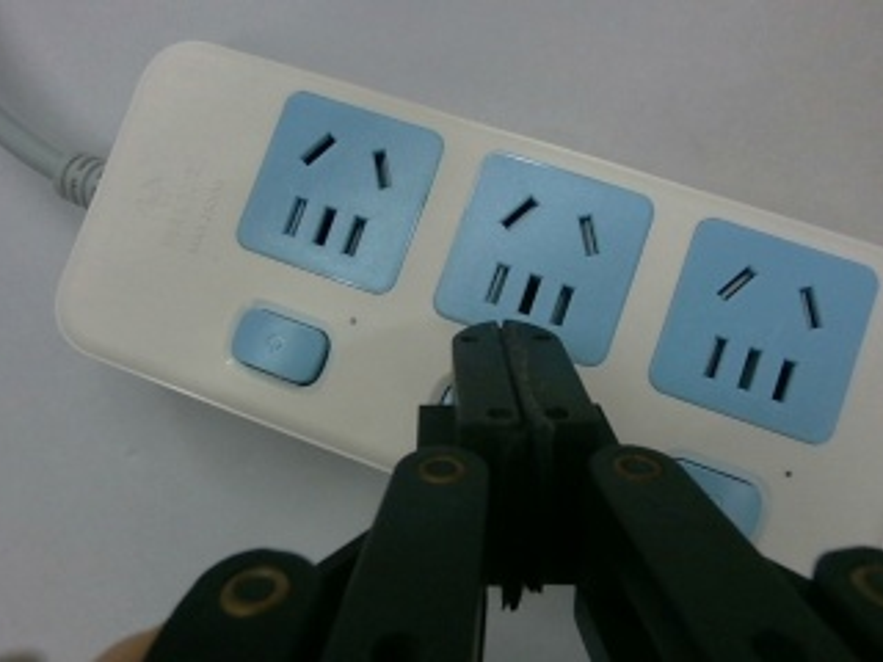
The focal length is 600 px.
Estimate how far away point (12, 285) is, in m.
0.155
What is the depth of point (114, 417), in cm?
14.9
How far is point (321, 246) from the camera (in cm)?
11.8
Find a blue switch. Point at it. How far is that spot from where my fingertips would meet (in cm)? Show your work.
Where the fingertips would meet: at (503, 371), depth ≈ 11.4 cm
Blue switch: at (280, 346), depth ≈ 11.6 cm
Forward = object depth − fingertip depth = 11.6 − 11.4 = 0.2 cm
Right of the fingertips ≈ -4.3 cm
Down from the fingertips ≈ -0.5 cm
Distance = √(forward² + right² + down²) = √(0.2² + (-4.3)² + (-0.5)²) = 4.3 cm
